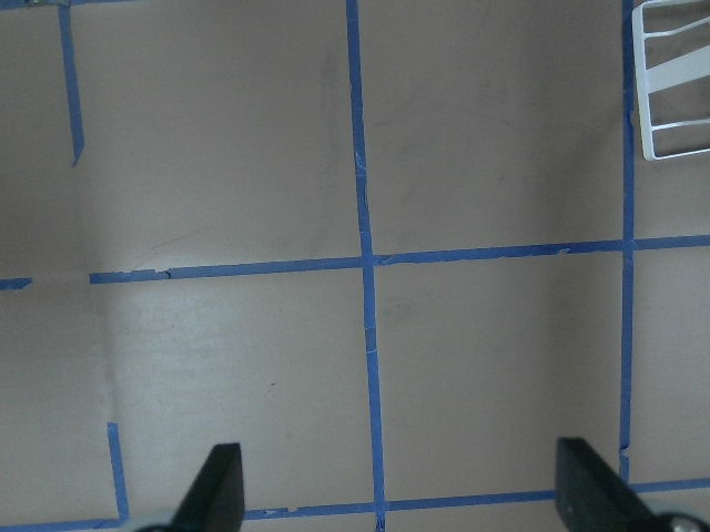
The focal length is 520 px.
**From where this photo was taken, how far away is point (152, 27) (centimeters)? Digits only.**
43.5

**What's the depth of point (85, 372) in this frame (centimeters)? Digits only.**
47.4

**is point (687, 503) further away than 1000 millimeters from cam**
no

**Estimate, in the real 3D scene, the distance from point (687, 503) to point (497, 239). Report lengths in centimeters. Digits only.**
32.6

